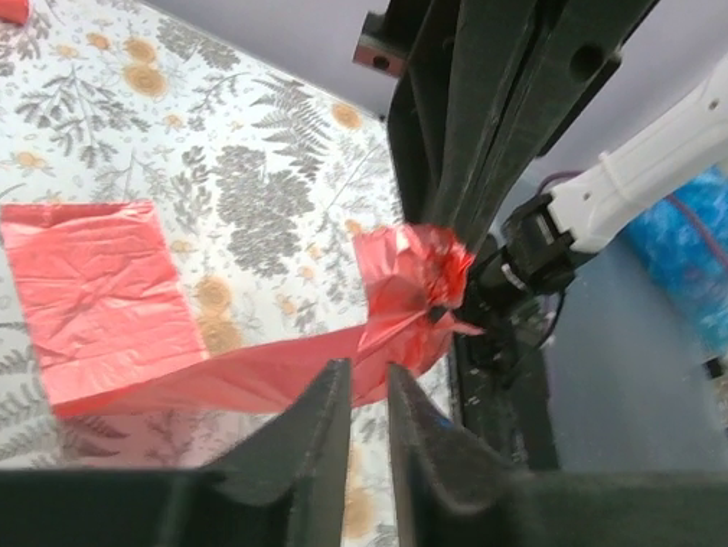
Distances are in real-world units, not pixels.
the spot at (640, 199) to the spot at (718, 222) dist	417 millimeters
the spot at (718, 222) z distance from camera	812 millimeters
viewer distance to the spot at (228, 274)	490 millimeters
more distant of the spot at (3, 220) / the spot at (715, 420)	the spot at (715, 420)
